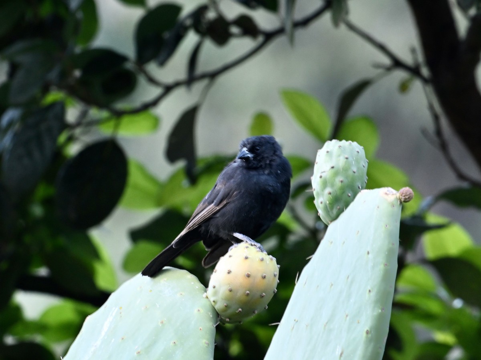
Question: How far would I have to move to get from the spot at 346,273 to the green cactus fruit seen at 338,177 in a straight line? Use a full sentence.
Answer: The direct distance between the spot at 346,273 and the green cactus fruit seen at 338,177 works out to 7.6 cm.

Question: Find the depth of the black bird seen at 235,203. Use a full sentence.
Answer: The distance between the lens and the black bird seen at 235,203 is 68.7 cm.

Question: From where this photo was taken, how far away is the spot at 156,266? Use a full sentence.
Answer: The range from the camera to the spot at 156,266 is 68.9 cm.

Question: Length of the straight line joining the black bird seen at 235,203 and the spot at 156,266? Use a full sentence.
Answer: A straight line from the black bird seen at 235,203 to the spot at 156,266 would be 8.3 cm long.

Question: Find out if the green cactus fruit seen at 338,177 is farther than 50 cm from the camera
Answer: Yes

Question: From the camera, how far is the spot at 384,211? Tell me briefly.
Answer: The depth of the spot at 384,211 is 60.3 cm.

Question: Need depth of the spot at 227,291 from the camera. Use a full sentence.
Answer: By my estimate, the spot at 227,291 is 62.7 cm from the camera.

